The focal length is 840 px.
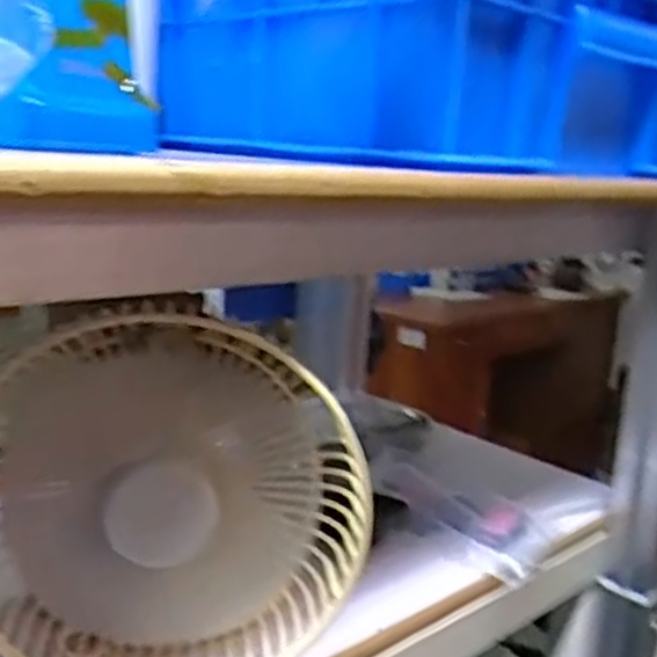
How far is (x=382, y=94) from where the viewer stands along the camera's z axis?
0.436m

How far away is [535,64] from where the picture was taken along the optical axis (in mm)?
438

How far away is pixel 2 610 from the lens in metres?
0.403

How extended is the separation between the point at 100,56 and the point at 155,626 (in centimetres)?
28.8

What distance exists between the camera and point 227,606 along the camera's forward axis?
0.448 m

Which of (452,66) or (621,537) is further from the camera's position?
(621,537)

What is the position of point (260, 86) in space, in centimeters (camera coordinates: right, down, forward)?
(-4.1, -14.5, 49.9)

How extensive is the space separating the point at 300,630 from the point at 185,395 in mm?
134

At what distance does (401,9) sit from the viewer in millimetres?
415

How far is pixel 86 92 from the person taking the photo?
1.092 feet

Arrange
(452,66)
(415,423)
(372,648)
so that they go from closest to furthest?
(452,66), (372,648), (415,423)

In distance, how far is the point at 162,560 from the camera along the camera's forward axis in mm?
402

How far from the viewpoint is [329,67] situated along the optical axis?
18.14 inches

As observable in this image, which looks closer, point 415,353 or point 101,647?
point 101,647

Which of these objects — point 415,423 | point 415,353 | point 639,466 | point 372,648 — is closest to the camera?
point 372,648

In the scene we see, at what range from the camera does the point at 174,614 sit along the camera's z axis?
0.443 metres

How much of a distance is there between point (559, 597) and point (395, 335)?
184.5 cm

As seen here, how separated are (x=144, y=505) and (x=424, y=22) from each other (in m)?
0.268

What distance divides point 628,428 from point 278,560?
0.349m

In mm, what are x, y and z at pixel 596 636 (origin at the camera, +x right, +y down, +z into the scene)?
(220, 253, 696)

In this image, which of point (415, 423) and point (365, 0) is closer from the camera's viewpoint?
point (365, 0)

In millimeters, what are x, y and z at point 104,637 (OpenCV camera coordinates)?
(-118, 163, 437)

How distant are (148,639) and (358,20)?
344mm
